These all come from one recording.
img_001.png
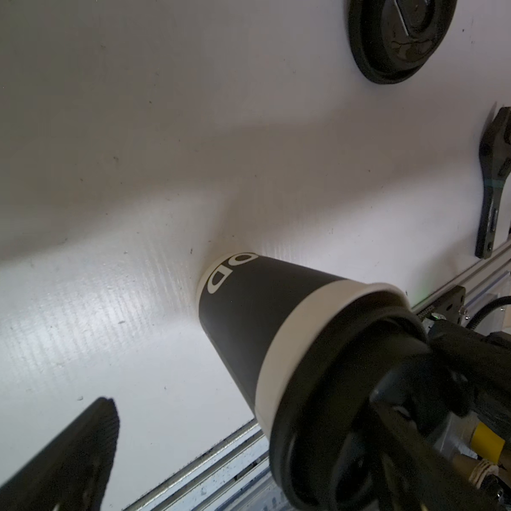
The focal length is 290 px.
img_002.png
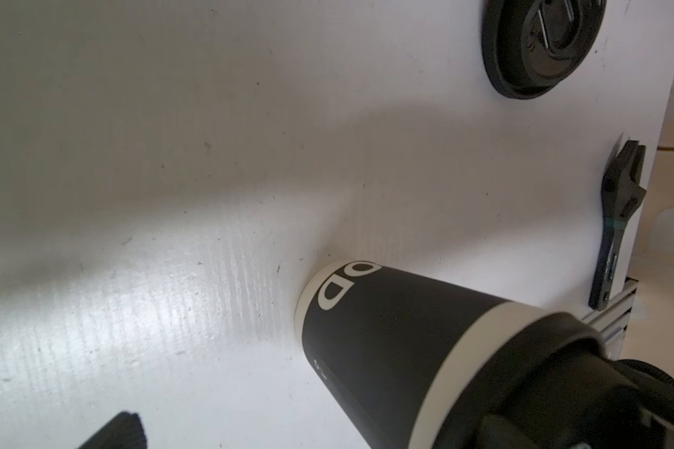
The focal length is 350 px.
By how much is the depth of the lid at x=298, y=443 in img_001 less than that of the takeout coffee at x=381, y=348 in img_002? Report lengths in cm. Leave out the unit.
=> 3.3
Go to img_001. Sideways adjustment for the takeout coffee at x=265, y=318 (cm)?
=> right 1.2
